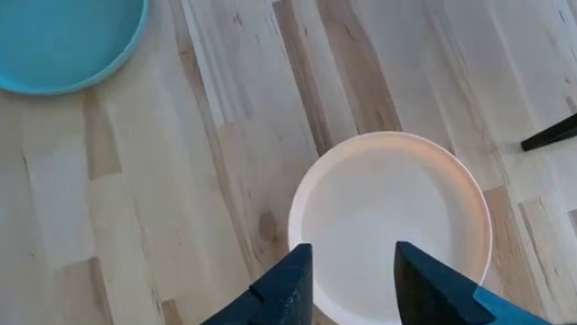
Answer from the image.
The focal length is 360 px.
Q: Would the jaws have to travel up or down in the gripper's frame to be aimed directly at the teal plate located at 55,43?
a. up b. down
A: a.
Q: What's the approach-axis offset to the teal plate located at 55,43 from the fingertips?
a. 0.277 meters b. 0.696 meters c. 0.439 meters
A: a.
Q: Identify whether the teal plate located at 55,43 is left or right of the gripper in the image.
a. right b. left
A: b.
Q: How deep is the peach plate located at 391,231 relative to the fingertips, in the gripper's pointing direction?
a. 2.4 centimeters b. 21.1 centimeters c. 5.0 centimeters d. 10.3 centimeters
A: b.
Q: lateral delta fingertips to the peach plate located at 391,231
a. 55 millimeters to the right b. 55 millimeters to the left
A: a.
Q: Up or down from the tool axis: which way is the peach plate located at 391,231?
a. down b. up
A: a.
